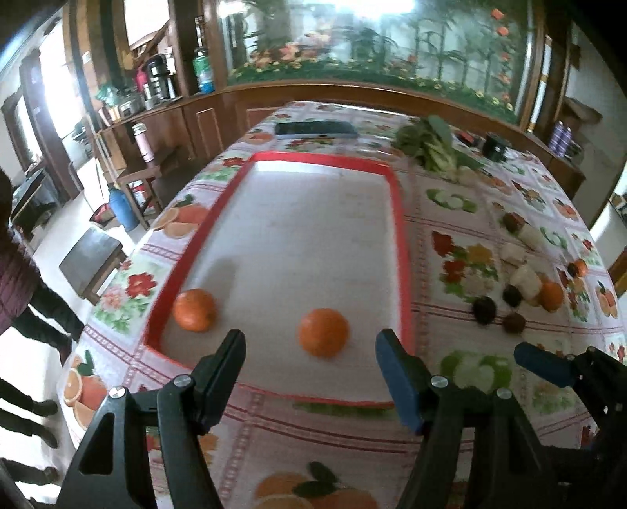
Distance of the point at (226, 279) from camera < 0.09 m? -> no
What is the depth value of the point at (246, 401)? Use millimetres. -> 156 mm
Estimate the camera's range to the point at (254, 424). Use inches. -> 5.7 in
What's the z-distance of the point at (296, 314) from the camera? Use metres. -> 0.198 m
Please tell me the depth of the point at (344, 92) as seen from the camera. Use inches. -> 37.8 in
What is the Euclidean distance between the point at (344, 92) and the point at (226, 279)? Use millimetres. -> 1195 mm
